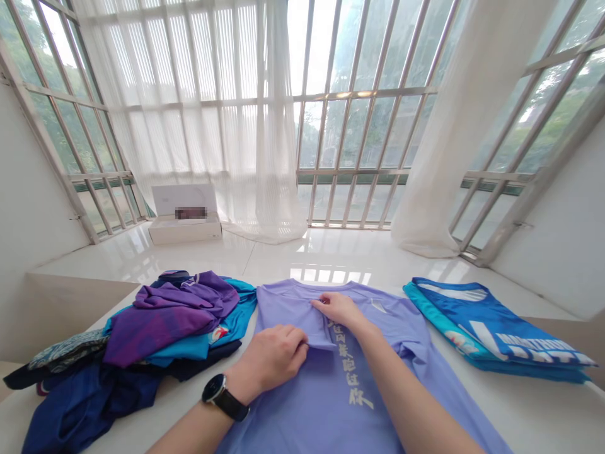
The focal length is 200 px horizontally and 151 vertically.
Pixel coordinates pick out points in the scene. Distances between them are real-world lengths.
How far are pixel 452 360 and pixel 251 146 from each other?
42.72 inches

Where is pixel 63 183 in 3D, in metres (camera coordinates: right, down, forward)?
(-1.023, -0.249, 0.628)

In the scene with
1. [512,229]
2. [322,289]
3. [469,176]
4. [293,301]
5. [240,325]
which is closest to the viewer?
[240,325]

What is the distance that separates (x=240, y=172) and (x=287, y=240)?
534 millimetres

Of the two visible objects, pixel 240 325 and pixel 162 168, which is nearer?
pixel 240 325

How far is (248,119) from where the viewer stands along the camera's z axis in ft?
2.858

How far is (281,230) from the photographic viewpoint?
1083mm

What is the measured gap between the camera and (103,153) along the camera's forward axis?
0.810m

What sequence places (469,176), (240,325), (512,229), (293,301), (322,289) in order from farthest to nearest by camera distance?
1. (469,176)
2. (512,229)
3. (322,289)
4. (293,301)
5. (240,325)

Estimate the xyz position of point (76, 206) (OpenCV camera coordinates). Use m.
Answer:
(-1.065, -0.126, 0.707)

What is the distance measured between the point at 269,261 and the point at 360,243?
59.9 cm

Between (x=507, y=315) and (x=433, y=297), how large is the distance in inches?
4.51

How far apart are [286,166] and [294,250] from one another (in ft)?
2.283

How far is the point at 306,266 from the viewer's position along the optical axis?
4.676 ft

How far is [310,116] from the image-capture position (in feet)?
3.066

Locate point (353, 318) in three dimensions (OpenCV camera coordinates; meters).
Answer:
(0.090, 0.223, 0.396)

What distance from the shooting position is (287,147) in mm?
945

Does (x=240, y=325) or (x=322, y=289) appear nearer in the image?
(x=240, y=325)

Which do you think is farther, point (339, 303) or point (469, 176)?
point (469, 176)

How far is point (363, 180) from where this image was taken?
1.126 m

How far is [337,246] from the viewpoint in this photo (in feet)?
4.415

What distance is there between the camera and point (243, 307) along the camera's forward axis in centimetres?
45.1

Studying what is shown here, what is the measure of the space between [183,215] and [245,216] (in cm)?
36.4
